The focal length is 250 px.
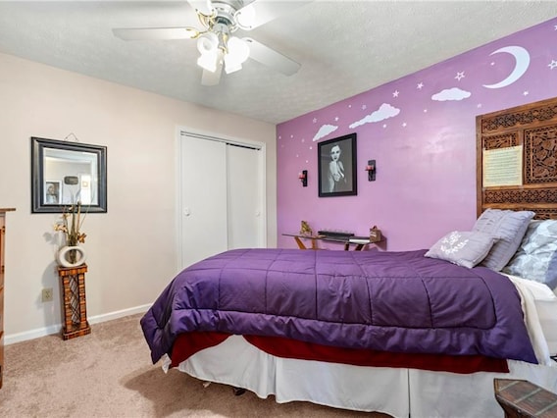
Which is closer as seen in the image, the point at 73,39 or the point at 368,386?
the point at 368,386

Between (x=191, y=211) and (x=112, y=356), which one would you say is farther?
(x=191, y=211)

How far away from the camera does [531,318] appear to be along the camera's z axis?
1241 millimetres

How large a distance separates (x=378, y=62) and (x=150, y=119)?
7.77ft

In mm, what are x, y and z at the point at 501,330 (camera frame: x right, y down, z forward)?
(982, 535, 1178)

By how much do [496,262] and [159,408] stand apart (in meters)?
2.05

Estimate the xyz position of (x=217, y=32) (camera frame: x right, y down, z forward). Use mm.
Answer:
(-379, -1073, 1527)

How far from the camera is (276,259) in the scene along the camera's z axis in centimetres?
169

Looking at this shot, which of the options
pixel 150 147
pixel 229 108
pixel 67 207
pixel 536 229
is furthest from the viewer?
pixel 229 108

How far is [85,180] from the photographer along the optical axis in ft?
7.72

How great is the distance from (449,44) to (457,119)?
593 millimetres

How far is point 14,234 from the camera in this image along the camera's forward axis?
202cm

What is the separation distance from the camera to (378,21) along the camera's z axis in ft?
5.89

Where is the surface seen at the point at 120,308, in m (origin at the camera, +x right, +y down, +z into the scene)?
(-1.65, 1.03, 2.55)

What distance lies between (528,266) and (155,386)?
2.25 metres

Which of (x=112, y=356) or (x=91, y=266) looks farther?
(x=91, y=266)

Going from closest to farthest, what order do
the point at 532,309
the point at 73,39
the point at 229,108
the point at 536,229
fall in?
1. the point at 532,309
2. the point at 536,229
3. the point at 73,39
4. the point at 229,108

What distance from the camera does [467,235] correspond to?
1.69 meters

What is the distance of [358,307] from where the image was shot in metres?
1.27

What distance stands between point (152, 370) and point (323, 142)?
2.93 meters

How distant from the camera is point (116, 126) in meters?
2.52

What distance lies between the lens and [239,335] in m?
1.38

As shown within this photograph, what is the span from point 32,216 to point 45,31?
147 centimetres
